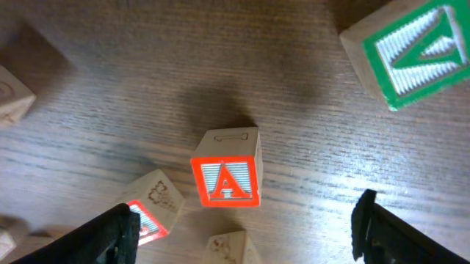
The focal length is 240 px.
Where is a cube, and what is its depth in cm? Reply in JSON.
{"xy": [152, 196], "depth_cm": 13.8}
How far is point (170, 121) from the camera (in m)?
0.14
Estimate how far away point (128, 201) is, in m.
0.13
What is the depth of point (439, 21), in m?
0.07
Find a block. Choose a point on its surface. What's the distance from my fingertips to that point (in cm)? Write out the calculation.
Where the fingertips would meet: pixel (232, 218), depth ≈ 9.5 cm
Block: pixel (228, 157), depth ≈ 10.8 cm
Forward = object depth − fingertip depth = 10.8 − 9.5 = 1.3 cm
Right of the fingertips ≈ -0.2 cm
Down from the fingertips ≈ -2.3 cm
Straight-line distance = √(forward² + right² + down²) = √(1.3² + (-0.2)² + (-2.3)²) = 2.6 cm
